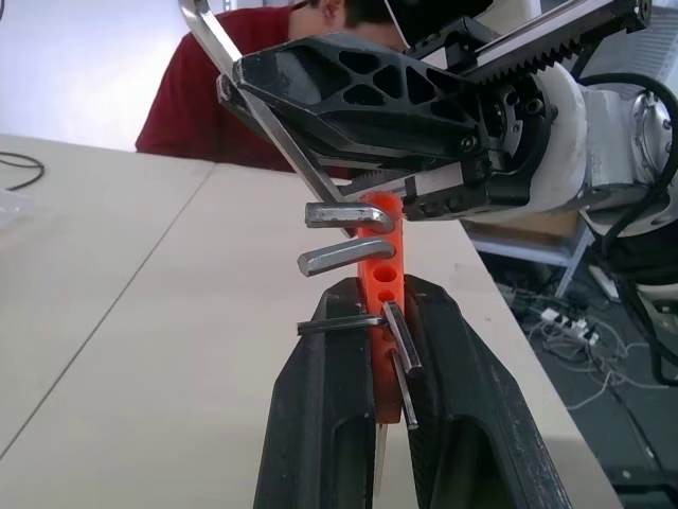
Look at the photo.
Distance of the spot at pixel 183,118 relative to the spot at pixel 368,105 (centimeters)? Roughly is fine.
76 cm

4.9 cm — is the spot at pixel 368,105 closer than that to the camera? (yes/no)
no

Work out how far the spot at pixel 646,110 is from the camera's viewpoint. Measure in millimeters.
196 mm

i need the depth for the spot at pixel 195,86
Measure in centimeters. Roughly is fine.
74 cm

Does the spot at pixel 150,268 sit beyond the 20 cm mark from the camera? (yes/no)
yes

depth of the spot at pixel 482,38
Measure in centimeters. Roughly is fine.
12 cm

